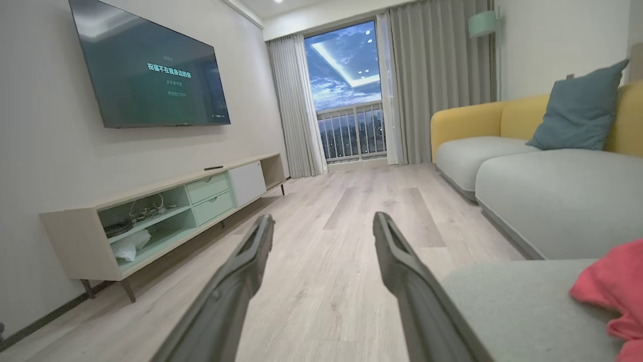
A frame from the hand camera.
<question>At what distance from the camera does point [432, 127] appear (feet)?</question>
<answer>It's roughly 9.6 ft from the lens.</answer>
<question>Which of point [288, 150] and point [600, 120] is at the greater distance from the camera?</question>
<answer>Probably point [288, 150].</answer>
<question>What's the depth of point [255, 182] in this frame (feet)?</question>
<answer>That's 7.6 ft.</answer>
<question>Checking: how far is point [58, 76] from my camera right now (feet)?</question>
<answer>Close to 4.1 ft.</answer>
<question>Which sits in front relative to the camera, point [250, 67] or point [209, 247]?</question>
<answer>Pretty sure it's point [209, 247].</answer>
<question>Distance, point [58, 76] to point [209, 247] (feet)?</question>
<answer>That's roughly 4.2 ft.</answer>
